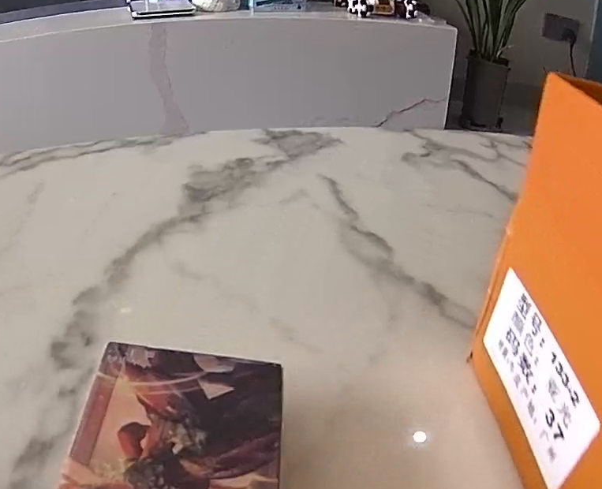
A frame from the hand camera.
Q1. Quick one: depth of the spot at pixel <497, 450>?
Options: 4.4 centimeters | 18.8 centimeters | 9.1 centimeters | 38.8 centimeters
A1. 18.8 centimeters

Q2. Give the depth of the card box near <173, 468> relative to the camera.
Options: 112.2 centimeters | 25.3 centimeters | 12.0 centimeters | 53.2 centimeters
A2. 12.0 centimeters

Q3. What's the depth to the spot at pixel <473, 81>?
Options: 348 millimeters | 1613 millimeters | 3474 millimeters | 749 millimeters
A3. 1613 millimeters

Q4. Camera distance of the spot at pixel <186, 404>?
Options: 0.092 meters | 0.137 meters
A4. 0.137 meters

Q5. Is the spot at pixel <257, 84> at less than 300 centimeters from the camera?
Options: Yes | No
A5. Yes

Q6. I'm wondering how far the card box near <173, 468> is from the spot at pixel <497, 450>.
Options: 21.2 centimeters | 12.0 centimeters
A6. 12.0 centimeters

